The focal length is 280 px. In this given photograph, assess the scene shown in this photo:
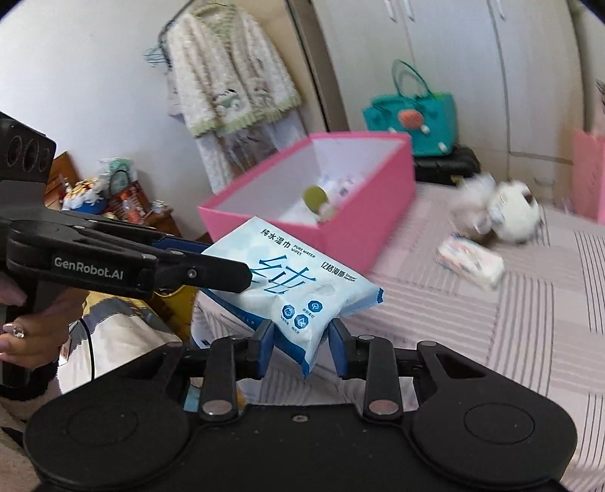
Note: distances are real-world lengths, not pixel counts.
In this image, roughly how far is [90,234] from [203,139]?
1.159 m

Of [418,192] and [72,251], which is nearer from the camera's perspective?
[72,251]

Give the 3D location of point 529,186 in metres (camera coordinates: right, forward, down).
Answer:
(0.955, 0.846, -0.321)

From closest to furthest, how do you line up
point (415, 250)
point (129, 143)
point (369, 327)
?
point (369, 327) < point (415, 250) < point (129, 143)

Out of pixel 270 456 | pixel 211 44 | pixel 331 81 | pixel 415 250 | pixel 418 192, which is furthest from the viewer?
pixel 331 81

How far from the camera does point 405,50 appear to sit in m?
0.797

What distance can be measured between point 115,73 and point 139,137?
448mm

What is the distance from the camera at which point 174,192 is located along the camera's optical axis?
1621 mm

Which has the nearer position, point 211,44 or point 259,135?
point 211,44

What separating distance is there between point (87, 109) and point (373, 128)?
148.7 centimetres

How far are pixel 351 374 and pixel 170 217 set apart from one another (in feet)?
4.552

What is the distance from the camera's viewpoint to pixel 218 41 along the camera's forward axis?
0.911m

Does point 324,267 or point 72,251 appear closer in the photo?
point 72,251

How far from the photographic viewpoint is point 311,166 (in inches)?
21.13

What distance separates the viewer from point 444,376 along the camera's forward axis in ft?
0.212

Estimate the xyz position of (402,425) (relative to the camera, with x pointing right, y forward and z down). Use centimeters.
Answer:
(2.2, 5.0, 3.5)

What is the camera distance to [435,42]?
0.710 meters

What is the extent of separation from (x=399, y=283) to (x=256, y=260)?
0.201 m

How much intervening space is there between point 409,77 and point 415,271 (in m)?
0.956

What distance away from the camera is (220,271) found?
0.150 m

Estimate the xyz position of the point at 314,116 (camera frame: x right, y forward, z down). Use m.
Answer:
(0.083, 1.332, -0.763)

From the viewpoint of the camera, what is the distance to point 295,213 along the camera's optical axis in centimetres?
50.1

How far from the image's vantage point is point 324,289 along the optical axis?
158 mm
